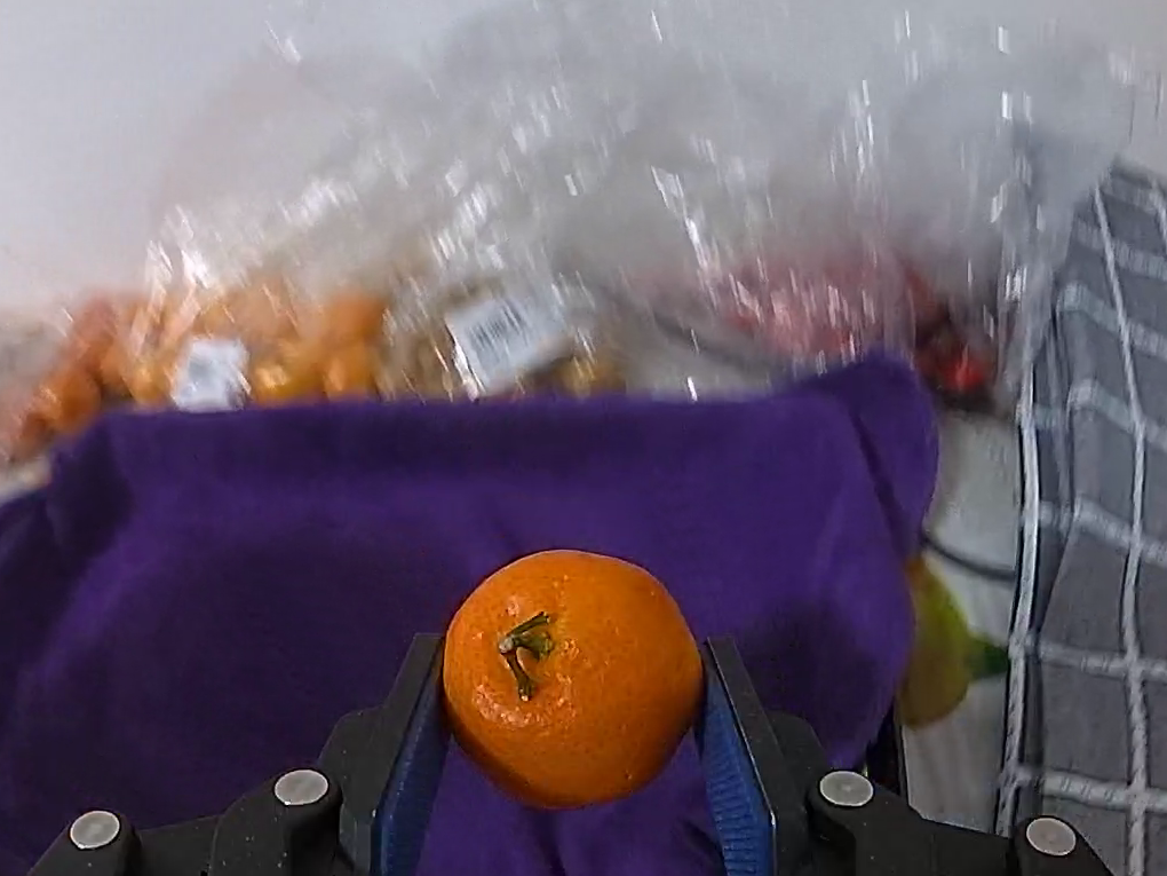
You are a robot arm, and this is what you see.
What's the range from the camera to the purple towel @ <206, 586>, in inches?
The purple towel @ <206, 586> sits about 9.7 inches away.
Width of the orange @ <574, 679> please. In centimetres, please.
Roughly 3.8 centimetres.
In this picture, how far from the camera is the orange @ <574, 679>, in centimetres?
Around 9.4 centimetres.
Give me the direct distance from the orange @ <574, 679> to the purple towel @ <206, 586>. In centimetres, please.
My estimate is 20.9 centimetres.
